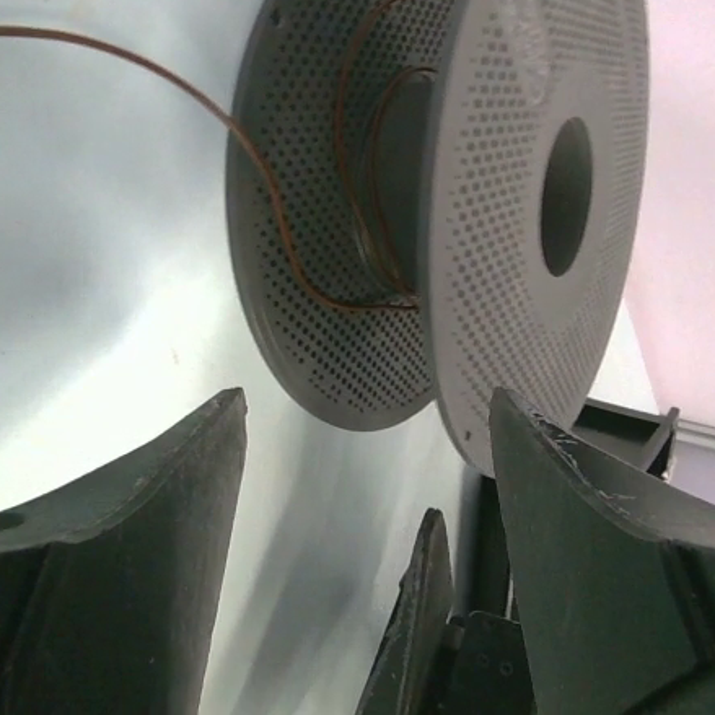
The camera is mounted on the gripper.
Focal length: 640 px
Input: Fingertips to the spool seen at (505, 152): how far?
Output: I estimate 7.6 centimeters.
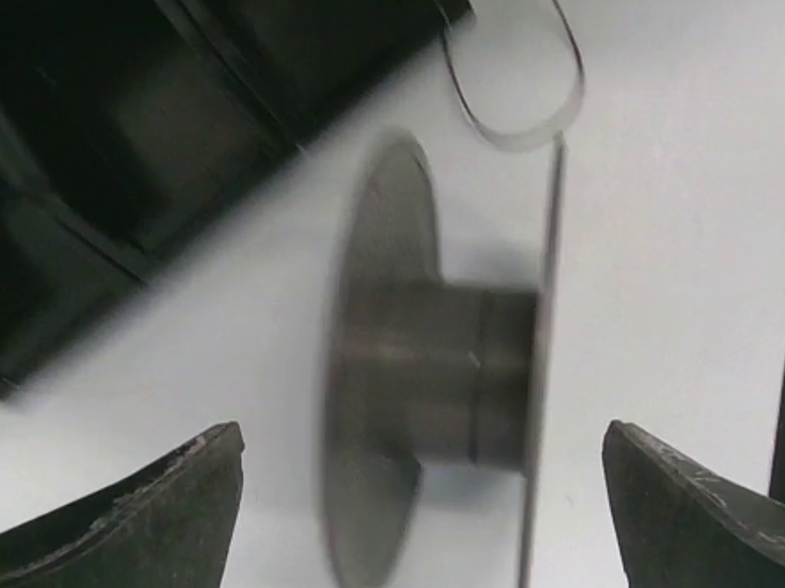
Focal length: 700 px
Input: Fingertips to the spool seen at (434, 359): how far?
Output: I estimate 12.5 centimeters.
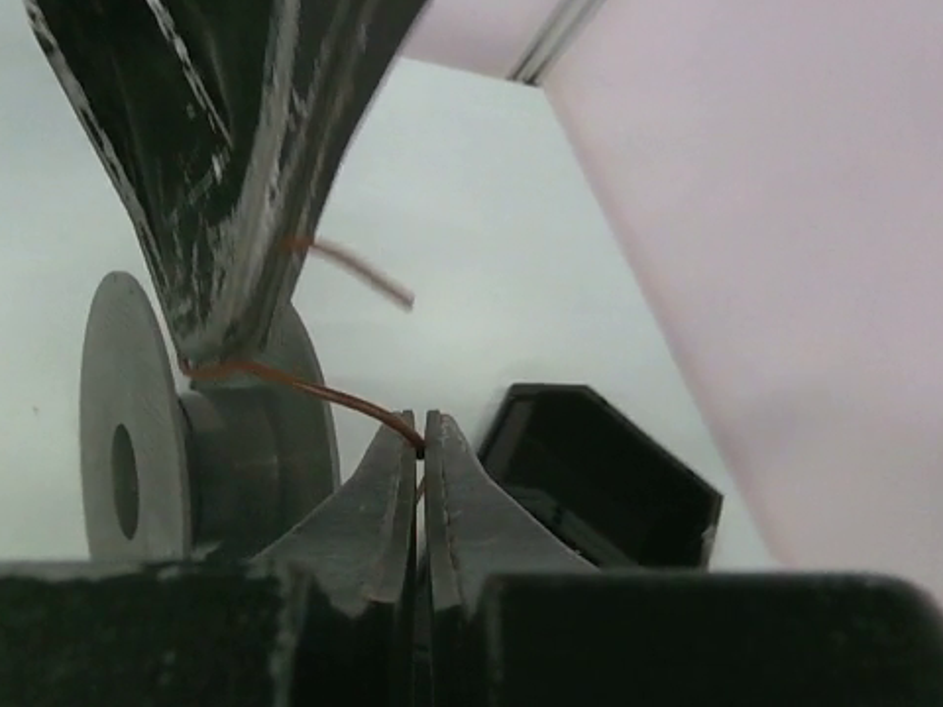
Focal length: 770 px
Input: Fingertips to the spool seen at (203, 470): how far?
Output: I estimate 23.4 centimeters.
